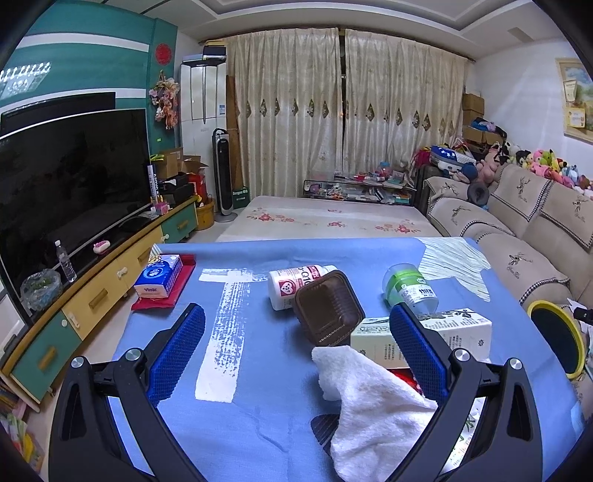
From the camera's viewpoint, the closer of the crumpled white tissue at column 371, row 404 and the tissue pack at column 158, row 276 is the crumpled white tissue.
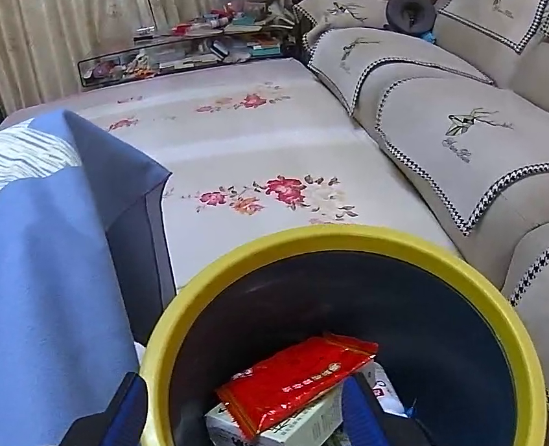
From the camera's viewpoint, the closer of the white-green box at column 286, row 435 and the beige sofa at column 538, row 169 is the white-green box.
